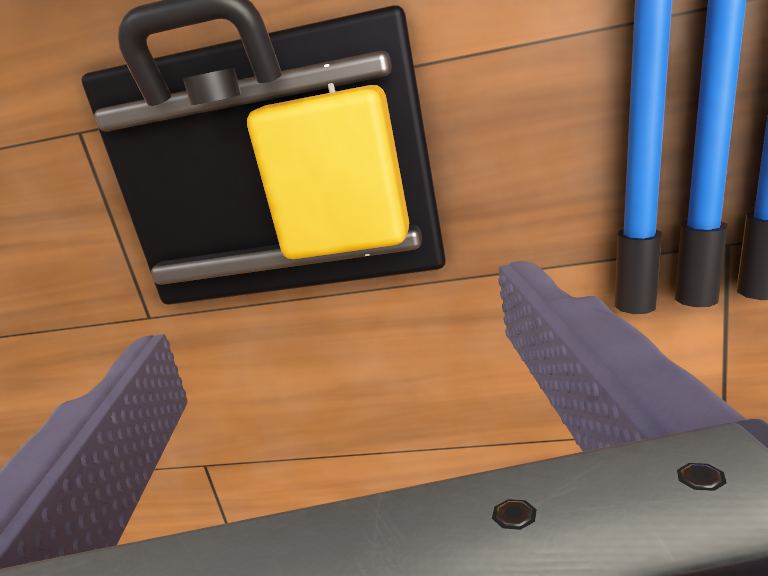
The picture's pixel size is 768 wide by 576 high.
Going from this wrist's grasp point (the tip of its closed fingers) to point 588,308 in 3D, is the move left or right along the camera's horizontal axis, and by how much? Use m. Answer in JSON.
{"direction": "right", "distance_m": 0.060}

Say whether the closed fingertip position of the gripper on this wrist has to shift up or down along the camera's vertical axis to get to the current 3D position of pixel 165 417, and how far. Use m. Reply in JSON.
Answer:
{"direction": "down", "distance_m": 0.022}

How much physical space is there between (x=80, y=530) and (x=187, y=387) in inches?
12.01

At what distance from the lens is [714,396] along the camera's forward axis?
0.098 metres

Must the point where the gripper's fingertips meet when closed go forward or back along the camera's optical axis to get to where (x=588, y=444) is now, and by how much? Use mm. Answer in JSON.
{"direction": "back", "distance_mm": 64}

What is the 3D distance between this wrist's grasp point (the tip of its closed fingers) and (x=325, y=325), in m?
0.195

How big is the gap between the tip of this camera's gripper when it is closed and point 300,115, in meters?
0.131

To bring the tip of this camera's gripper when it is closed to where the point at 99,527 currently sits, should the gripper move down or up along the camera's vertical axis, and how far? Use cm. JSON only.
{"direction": "down", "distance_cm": 3.4}

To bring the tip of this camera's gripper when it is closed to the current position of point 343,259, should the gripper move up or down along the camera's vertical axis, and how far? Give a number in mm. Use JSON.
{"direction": "up", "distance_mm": 31}

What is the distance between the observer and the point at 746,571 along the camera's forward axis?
0.174 feet

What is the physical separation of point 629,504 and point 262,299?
32.9cm

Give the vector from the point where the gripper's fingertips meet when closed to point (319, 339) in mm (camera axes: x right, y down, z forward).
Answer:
(-27, 18, 198)

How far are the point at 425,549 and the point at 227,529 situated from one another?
0.082ft

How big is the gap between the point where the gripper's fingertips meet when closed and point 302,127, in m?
0.129

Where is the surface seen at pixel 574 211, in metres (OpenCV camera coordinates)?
(0.104, -0.042, 0.329)

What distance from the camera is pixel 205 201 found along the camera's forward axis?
0.345m

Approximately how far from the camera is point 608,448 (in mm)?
73

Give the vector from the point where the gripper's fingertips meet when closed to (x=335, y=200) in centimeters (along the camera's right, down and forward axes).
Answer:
(-1.0, -5.6, 10.3)

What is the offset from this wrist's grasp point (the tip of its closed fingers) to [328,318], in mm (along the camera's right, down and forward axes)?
(-21, 4, 191)

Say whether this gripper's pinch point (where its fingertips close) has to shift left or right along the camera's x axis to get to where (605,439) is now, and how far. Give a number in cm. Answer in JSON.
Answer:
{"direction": "right", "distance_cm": 5.4}
